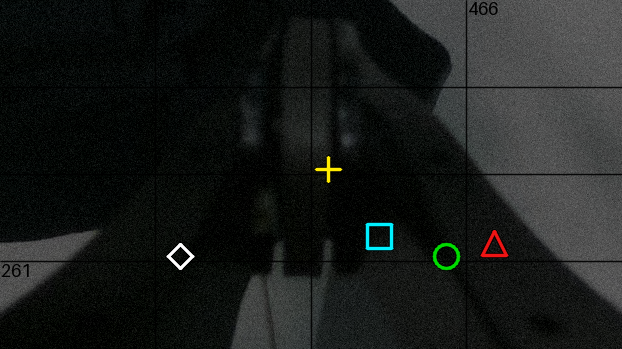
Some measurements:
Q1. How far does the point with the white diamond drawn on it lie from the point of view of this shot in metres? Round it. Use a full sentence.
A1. From where the picture was taken, the point with the white diamond drawn on it is about 0.07 m away.

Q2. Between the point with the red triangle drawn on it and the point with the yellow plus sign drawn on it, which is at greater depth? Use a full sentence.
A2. Between the point with the red triangle drawn on it and the point with the yellow plus sign drawn on it, the more distant from the lens is the point with the yellow plus sign drawn on it.

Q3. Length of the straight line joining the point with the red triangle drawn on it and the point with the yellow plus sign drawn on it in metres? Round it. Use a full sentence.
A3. The distance of the point with the red triangle drawn on it from the point with the yellow plus sign drawn on it is about 0.03 m.

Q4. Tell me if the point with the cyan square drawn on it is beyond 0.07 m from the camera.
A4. yep

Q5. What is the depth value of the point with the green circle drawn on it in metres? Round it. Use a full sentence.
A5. From the lens, the point with the green circle drawn on it is about 0.07 m away.

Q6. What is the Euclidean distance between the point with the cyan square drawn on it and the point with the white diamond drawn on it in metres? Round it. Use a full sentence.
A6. The vector from the point with the cyan square drawn on it to the point with the white diamond drawn on it has a length of 0.03 m.

